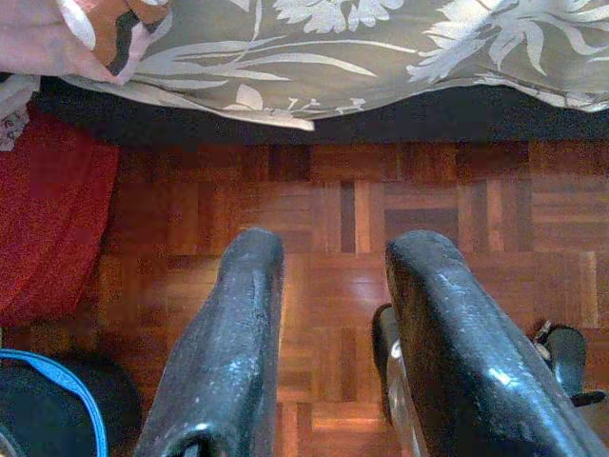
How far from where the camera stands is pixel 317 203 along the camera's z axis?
675 millimetres

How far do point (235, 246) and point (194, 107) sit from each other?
14.24 inches

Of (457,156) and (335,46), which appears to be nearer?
(335,46)

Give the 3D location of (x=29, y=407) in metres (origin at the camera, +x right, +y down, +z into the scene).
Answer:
(-0.322, 0.210, 0.443)

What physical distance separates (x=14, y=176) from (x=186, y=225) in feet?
0.892

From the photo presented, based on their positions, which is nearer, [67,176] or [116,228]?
[67,176]

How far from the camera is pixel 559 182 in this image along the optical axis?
66.2cm

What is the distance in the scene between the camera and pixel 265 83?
1.171 ft

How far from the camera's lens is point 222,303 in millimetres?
65

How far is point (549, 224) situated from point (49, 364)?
80.5 cm

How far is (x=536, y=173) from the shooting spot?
26.13 inches

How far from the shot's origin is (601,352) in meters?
0.646

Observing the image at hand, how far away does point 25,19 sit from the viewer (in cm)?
25.7

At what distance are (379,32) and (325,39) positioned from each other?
1.63 inches

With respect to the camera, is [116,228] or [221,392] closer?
[221,392]

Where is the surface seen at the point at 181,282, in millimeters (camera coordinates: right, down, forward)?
(-226, 100, 691)

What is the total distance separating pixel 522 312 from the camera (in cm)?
65.8

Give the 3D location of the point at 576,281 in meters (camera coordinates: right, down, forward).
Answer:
(0.473, 0.094, 0.655)

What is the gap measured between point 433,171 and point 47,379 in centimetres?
66.1

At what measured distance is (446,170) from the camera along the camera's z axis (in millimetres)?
670

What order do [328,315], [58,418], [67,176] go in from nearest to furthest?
[58,418]
[67,176]
[328,315]

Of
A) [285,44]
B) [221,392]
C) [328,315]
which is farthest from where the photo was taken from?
[328,315]

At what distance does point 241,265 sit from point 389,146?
2.087 ft
